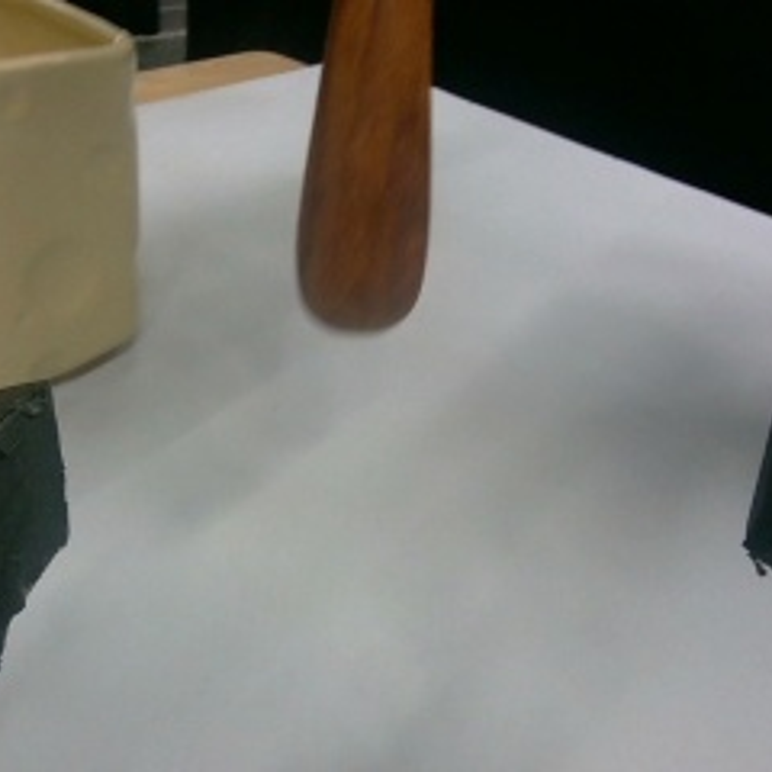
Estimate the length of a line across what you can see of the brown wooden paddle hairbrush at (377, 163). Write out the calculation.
Actual size: about 2.6 cm
Opposite edges: (311, 158), (429, 168)
Size in pixels = sqrt((429 - 311)^2 + (168 - 158)^2) = 118 px
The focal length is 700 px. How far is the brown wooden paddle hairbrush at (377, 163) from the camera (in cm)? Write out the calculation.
Depth = focal length * actual size / size in pixels = 700 * 2.6 / 118 = 15.4 cm
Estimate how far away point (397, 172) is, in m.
0.150
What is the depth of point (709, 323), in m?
0.359
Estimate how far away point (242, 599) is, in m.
0.197
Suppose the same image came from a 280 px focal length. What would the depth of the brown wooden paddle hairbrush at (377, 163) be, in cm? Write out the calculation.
Depth = focal length * actual size / size in pixels = 280 * 2.6 / 118 = 6.2 cm
